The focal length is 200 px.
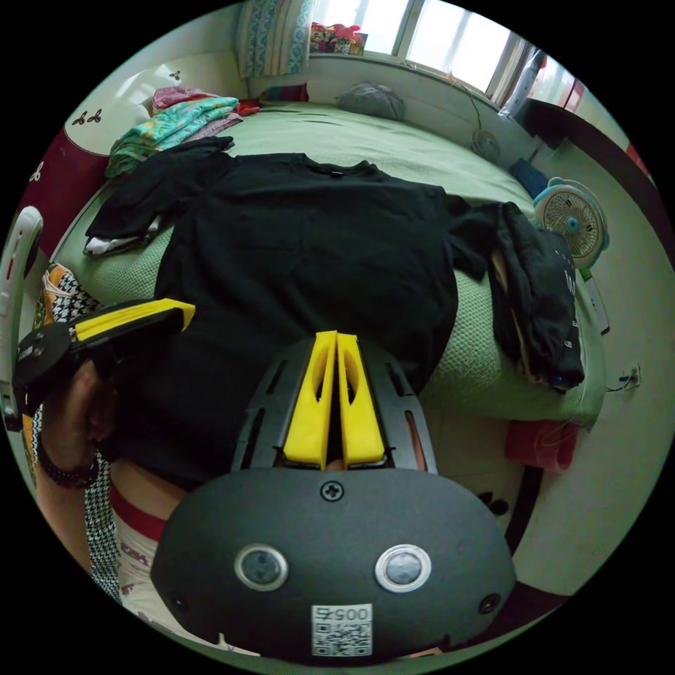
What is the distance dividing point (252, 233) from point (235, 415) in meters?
0.261

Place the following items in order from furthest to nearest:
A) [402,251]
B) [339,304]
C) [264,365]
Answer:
1. [402,251]
2. [339,304]
3. [264,365]

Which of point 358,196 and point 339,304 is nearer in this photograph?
point 339,304

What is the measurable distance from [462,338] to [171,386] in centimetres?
39.2

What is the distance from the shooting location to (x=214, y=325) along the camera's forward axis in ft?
0.718

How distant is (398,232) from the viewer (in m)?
0.287

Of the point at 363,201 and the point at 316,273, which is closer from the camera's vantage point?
the point at 316,273

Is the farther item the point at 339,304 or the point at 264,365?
the point at 339,304

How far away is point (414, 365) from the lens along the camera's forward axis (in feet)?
0.778

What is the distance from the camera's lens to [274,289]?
240mm

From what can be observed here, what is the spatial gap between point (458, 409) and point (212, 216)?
545mm

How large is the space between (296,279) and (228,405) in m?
0.174

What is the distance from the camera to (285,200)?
0.952ft

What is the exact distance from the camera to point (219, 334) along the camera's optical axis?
0.216 meters

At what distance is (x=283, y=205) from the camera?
0.287m

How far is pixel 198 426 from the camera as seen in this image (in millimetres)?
174

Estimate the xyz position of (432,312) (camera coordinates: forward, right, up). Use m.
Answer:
(0.245, 0.124, 0.041)

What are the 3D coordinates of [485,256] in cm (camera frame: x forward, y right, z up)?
(29.8, 28.3, 16.7)

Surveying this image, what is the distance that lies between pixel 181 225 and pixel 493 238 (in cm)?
59.1

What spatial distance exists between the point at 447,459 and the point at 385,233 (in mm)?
865

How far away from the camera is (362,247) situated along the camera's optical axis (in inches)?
10.59

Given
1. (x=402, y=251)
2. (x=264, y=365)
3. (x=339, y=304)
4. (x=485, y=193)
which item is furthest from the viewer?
(x=485, y=193)

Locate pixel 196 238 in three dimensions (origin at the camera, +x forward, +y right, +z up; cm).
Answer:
(25.5, -24.4, 17.8)
